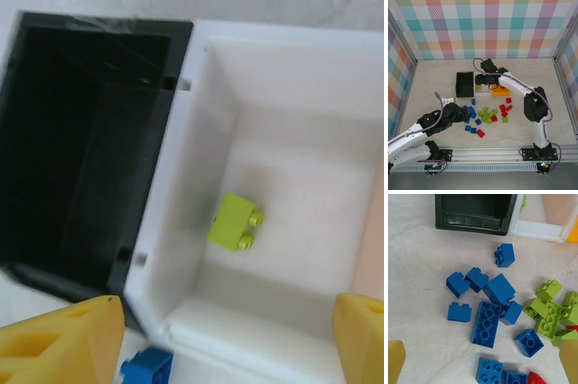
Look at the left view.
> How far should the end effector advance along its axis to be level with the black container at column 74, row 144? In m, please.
Roughly 0.163 m ahead of the tips.
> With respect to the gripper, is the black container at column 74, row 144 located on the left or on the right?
Confirmed: left.
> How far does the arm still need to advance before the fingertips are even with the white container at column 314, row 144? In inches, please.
It's 5.2 in.
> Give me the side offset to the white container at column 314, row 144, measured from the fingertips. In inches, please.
It comes to 2.3 in right.
